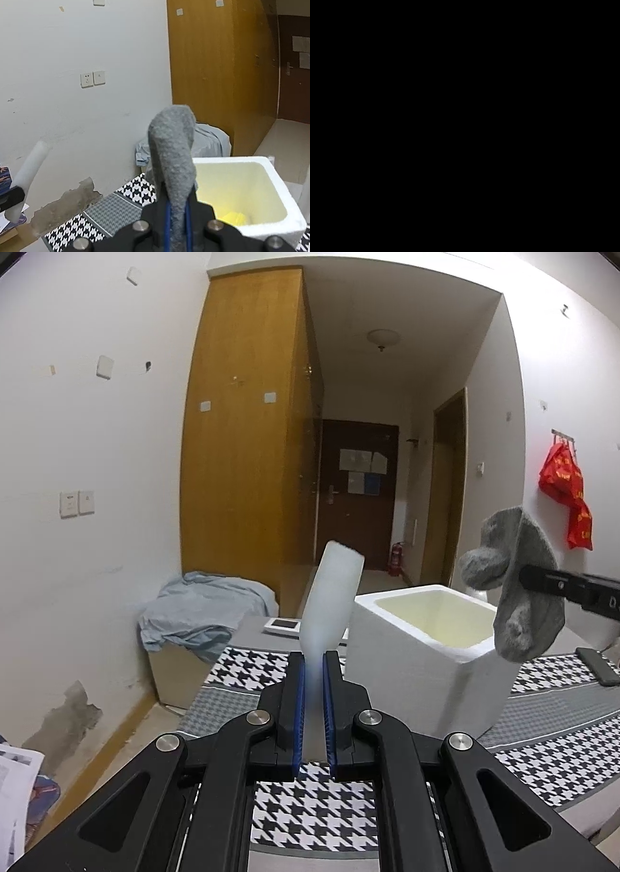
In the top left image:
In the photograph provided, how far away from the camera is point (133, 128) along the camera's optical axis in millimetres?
1479

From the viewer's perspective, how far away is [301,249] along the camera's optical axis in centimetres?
23.8

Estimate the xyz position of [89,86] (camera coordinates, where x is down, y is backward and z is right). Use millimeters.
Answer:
(-246, -1148, -406)

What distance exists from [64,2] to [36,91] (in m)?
0.539

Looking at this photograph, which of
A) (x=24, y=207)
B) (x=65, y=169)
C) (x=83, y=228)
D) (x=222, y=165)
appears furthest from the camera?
(x=65, y=169)

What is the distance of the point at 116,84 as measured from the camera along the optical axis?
1292 millimetres

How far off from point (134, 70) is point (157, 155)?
1353 millimetres

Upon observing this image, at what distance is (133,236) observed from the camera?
7.2 cm

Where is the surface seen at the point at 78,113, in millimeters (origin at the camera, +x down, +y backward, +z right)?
(-82, -1126, -466)

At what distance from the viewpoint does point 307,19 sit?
7.649 feet

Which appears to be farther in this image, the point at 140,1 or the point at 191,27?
the point at 191,27

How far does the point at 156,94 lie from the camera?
1597 millimetres

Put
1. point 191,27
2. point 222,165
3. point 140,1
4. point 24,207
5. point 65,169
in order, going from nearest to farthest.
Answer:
point 222,165, point 24,207, point 65,169, point 140,1, point 191,27

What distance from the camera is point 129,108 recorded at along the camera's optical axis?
141.2 centimetres

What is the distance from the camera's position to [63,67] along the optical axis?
1.000 m

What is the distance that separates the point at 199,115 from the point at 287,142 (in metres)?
1.679

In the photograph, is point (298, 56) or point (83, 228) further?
point (298, 56)

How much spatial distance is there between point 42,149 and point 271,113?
3.333 m

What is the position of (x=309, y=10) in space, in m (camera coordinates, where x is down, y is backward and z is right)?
(-2.207, -2.243, 2.709)

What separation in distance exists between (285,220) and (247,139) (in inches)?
71.32

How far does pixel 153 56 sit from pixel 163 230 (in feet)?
5.083

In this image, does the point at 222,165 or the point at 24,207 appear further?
the point at 24,207

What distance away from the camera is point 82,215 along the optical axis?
428mm
